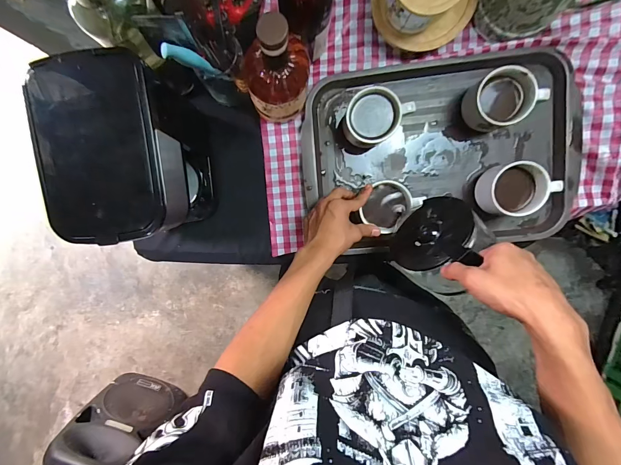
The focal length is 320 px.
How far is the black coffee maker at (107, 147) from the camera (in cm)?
44.1
